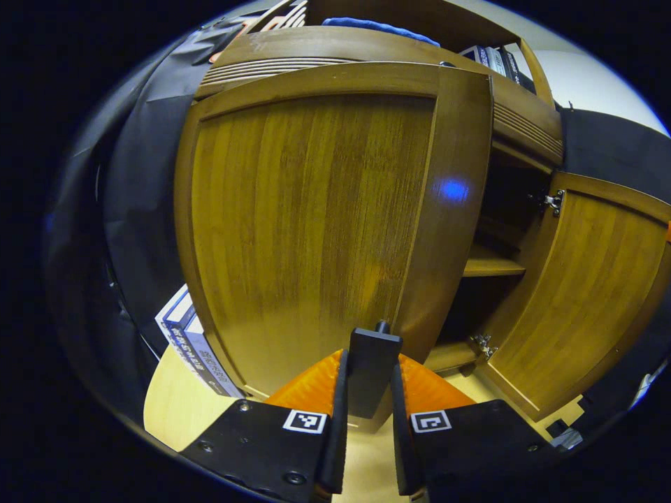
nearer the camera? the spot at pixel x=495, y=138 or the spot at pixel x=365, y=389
the spot at pixel x=365, y=389

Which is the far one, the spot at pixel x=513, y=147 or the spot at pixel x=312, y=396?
Farther: the spot at pixel x=513, y=147

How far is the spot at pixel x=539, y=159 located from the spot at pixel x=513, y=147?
Somewhere around 6 cm.

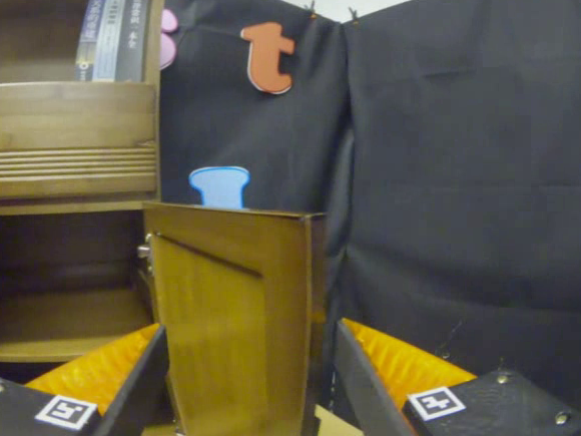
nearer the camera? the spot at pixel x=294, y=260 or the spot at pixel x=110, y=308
the spot at pixel x=294, y=260

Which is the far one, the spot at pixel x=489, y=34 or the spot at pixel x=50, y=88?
Farther: the spot at pixel x=489, y=34

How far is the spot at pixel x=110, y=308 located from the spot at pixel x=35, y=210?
Somewhere around 28 cm.

